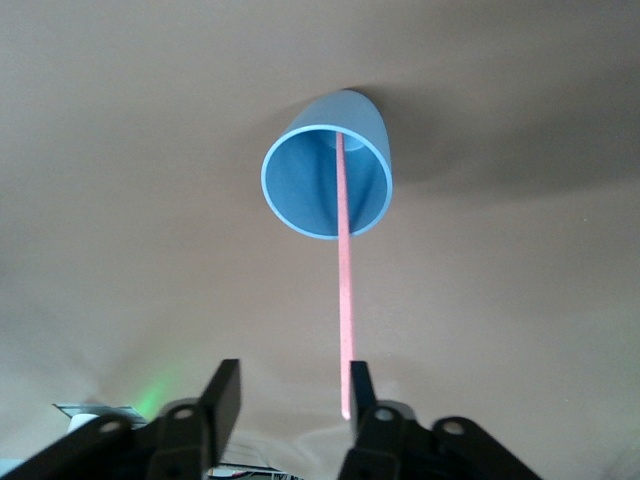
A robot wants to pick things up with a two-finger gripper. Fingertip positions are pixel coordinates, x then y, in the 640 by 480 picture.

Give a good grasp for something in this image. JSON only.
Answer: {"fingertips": [[257, 182], [393, 214]]}

